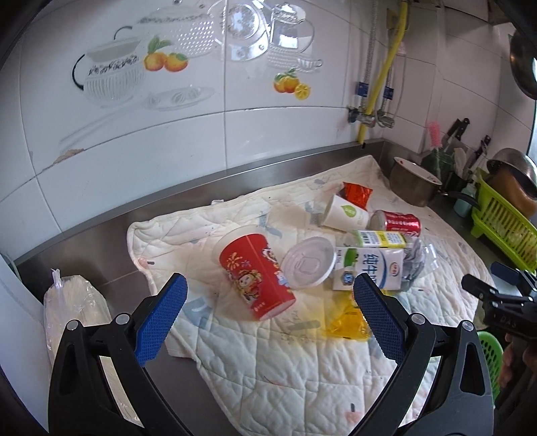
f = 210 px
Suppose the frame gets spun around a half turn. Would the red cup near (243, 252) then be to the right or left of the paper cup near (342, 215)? right
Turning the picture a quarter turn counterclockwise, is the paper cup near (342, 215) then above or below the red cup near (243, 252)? above
